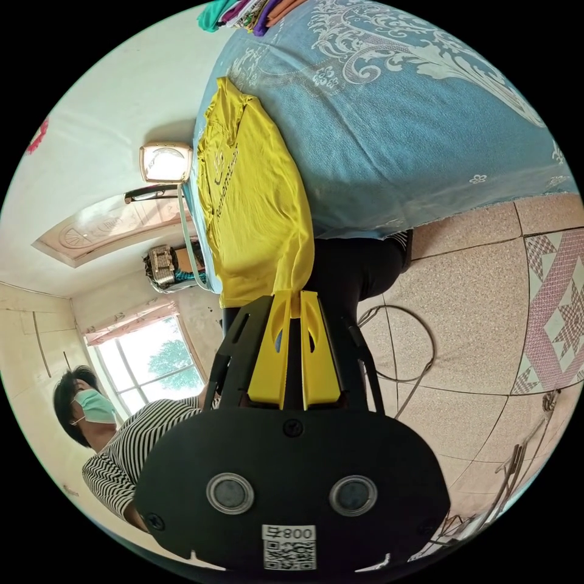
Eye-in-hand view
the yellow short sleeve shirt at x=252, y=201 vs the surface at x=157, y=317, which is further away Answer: The surface at x=157, y=317
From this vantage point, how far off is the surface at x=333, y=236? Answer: ~0.315 m
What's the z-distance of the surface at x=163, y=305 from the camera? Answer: ~2.586 m
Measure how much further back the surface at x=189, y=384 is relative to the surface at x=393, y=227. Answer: ~2.594 m
